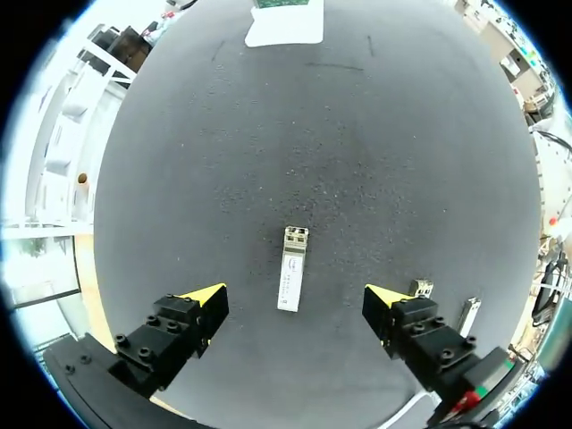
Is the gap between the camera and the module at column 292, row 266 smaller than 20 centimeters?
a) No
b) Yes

b) Yes

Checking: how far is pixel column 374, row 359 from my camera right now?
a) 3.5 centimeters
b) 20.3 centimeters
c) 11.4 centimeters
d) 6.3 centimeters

c) 11.4 centimeters

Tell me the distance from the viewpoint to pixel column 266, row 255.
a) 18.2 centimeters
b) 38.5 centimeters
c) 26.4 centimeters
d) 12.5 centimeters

d) 12.5 centimeters

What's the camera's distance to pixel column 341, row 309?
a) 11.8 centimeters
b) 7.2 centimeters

a) 11.8 centimeters

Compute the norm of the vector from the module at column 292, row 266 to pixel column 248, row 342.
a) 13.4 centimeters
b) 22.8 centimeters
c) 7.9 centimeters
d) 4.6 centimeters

c) 7.9 centimeters

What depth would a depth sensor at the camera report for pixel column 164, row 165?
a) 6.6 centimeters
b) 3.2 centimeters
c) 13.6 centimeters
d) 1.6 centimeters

c) 13.6 centimeters

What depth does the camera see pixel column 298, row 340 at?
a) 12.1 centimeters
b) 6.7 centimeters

a) 12.1 centimeters

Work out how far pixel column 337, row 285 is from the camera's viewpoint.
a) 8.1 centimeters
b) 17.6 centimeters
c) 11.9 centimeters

c) 11.9 centimeters

